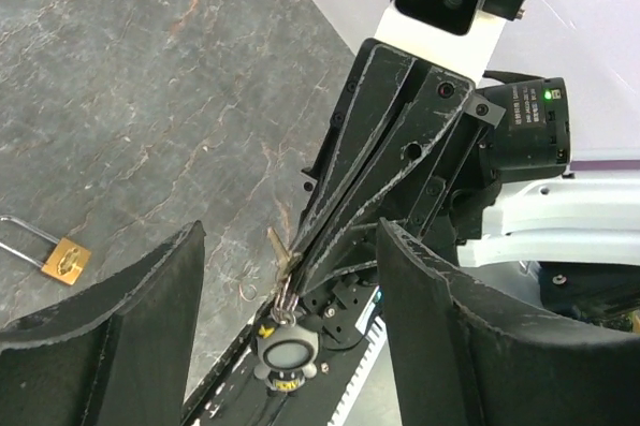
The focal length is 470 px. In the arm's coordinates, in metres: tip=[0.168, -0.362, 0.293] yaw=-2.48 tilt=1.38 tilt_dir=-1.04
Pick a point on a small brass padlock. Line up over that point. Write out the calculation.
Small brass padlock: pixel (67, 260)
Going straight down, the gripper lands at: (89, 334)
Gap right in the image: about -0.029 m
Gap up in the image: about 0.052 m
Image right, in the arm's axes = (cos(yaw), sin(yaw)) = (cos(-2.48), sin(-2.48)) = (-0.789, -0.614)
Image up, in the arm's axes = (-sin(yaw), cos(yaw)) = (0.614, -0.789)
Move = gap right * image right + gap up * image up = -0.029 * (-0.789, -0.614) + 0.052 * (0.614, -0.789) = (0.055, -0.023) m
Target = tip + move = (0.168, -0.362) + (0.055, -0.023) = (0.223, -0.385) m
Length of the move = sqrt(0.055^2 + (-0.023)^2) = 0.060 m
Lined up to begin with (within 0.02 m)? 0.060 >= 0.02, so no
